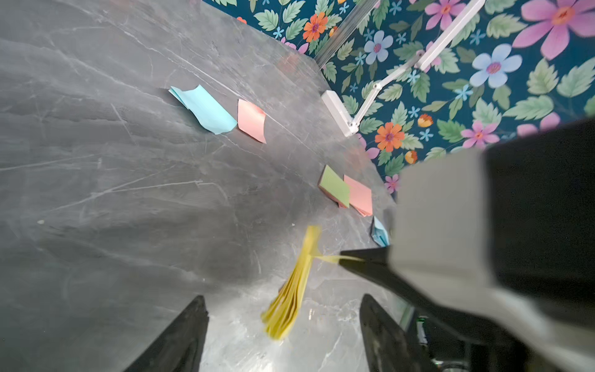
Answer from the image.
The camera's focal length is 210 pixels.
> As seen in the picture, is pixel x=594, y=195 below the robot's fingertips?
No.
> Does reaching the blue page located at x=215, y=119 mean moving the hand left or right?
For the blue page located at x=215, y=119, it's left.
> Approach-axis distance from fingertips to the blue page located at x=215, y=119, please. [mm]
252 mm ahead.
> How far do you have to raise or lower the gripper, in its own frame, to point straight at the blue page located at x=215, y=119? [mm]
It's 33 mm up.
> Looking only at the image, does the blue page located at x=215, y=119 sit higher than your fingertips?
Yes.
